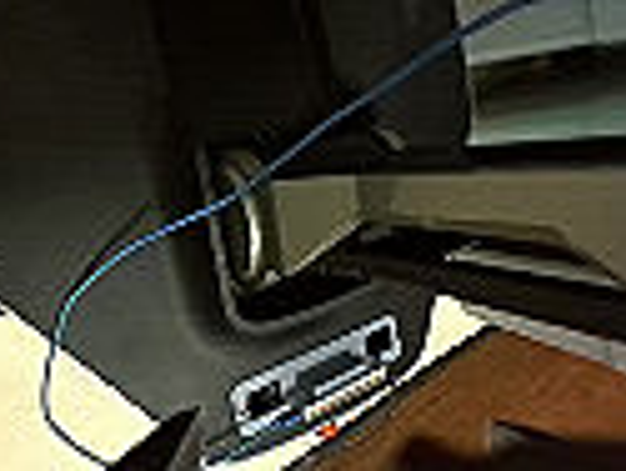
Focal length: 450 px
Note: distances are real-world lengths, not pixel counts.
Euclidean distance pixel [603, 32] to pixel [12, 308]	861 millimetres
range to pixel [538, 448]	98 millimetres
larger camera distance pixel [403, 42] or pixel [368, 132]	pixel [403, 42]
pixel [57, 232] distance from viewpoint	354 millimetres
depth to pixel [603, 32]	732 millimetres
pixel [613, 253] z-depth	199 millimetres
pixel [12, 308] depth from viewpoint	336 millimetres
